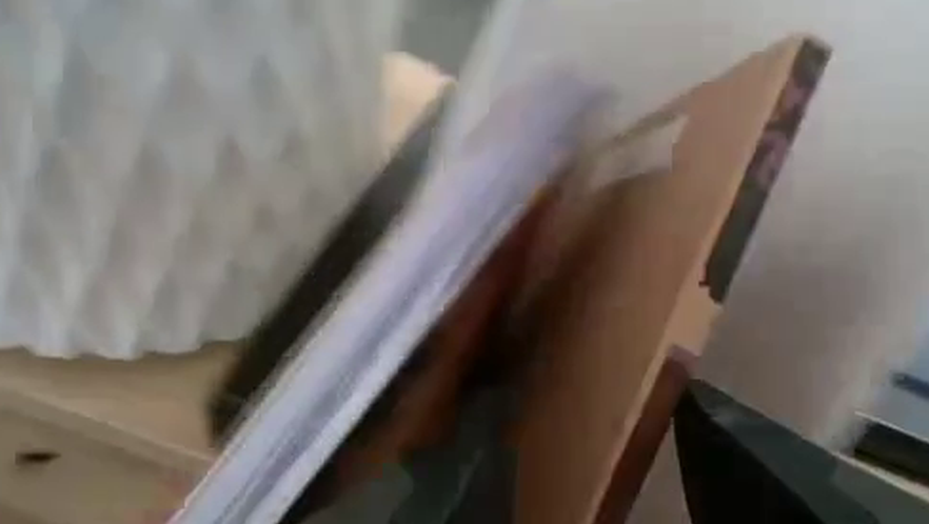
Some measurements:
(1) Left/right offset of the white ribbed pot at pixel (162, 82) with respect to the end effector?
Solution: 0.070 meters left, more or less.
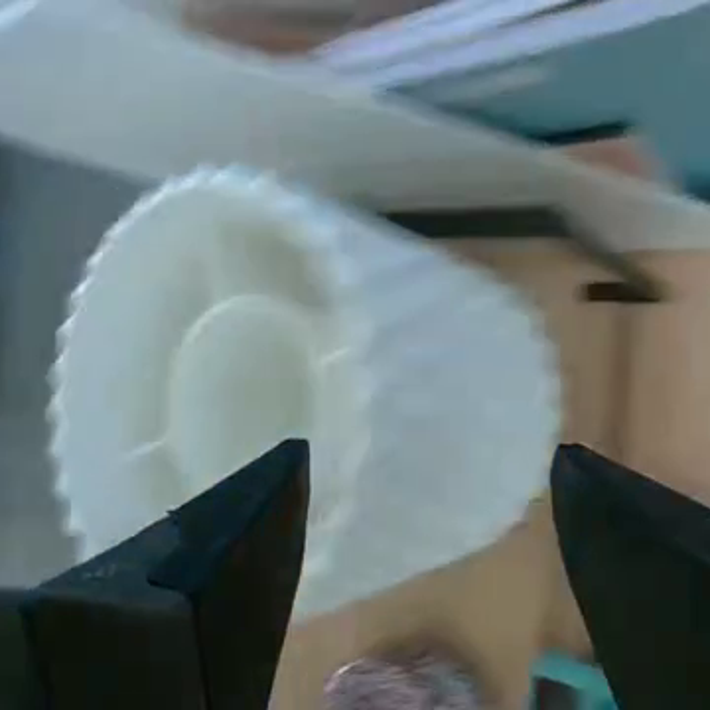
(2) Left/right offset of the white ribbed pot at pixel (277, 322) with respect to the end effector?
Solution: 0.036 meters left, more or less.
